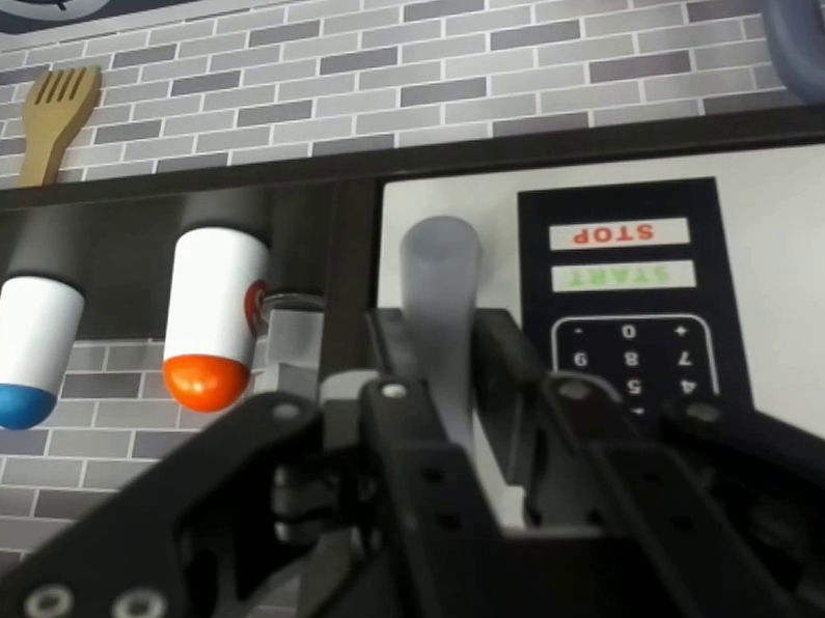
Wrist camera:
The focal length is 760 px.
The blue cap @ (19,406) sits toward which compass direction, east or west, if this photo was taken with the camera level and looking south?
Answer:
east
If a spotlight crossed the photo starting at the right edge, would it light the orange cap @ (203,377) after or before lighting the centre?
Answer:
after
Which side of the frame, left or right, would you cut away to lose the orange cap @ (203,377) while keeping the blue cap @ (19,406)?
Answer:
right
